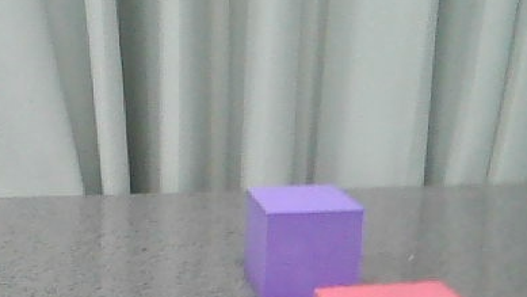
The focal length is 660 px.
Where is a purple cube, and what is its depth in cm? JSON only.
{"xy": [304, 229], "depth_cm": 40.0}
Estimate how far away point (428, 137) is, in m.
0.708
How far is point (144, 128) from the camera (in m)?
0.671
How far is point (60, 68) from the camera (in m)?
0.629
